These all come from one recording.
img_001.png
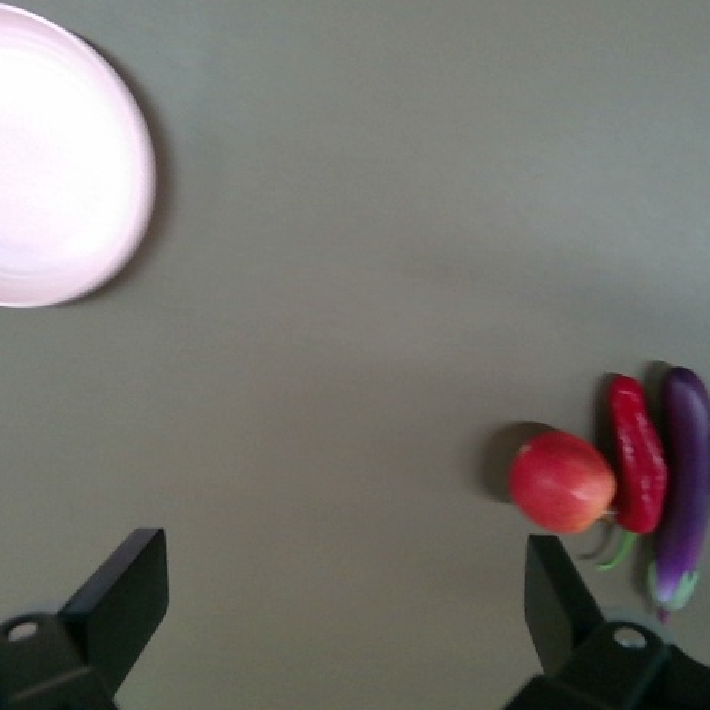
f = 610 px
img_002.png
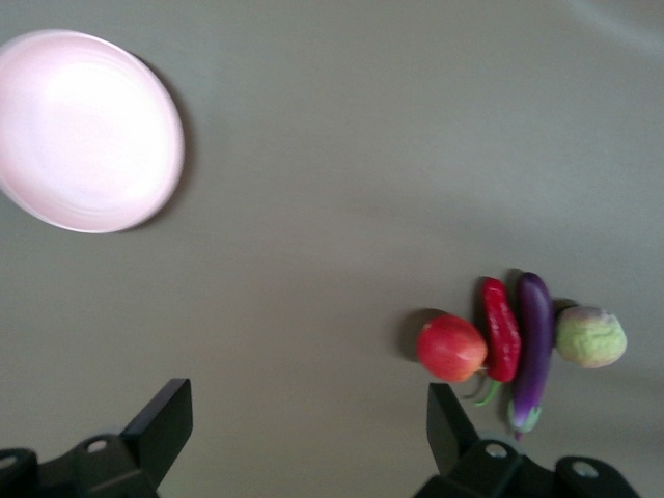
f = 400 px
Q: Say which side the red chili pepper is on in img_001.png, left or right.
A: right
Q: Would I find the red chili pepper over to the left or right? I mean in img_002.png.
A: right
